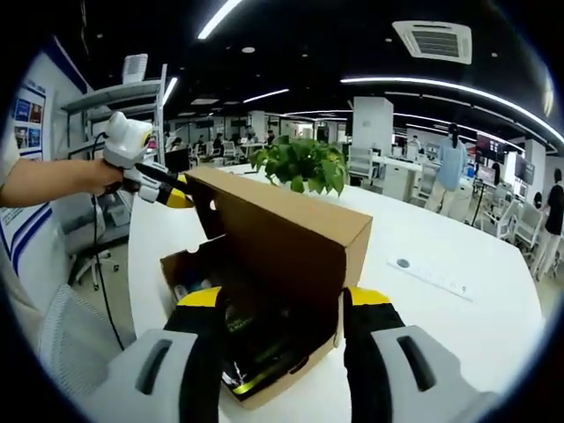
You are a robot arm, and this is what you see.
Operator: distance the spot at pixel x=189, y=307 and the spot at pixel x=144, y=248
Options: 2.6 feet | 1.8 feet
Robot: 1.8 feet
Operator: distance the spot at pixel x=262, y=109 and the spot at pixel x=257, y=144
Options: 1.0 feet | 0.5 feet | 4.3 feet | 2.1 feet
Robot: 4.3 feet
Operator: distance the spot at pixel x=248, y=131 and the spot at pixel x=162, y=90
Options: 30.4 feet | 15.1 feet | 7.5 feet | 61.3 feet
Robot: 15.1 feet
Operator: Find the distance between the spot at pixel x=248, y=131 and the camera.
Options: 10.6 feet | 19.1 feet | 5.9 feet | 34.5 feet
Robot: 19.1 feet
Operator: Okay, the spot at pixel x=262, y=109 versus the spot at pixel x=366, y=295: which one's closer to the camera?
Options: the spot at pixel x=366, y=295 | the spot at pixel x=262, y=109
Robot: the spot at pixel x=366, y=295
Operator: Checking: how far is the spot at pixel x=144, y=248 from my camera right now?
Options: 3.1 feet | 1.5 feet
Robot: 1.5 feet
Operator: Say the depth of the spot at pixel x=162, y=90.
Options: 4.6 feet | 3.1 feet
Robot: 4.6 feet
